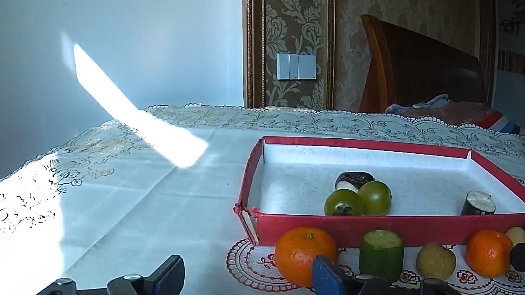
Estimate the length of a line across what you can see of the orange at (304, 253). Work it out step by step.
True span ≈ 4.1 cm
Edges: (283, 276), (325, 231)
Span in pixels = sqrt((325 - 283)^2 + (276 - 231)^2) = 62 px
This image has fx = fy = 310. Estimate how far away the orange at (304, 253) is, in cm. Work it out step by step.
Distance from the camera = focal length * true span / span in pixels = 310 * 4.1 / 62 = 20.5 cm
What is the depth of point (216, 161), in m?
0.414
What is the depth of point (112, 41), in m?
0.753
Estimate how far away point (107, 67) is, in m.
0.777
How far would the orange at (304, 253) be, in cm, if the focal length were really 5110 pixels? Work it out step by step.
Distance from the camera = focal length * true span / span in pixels = 5110 * 4.1 / 62 = 337.9 cm
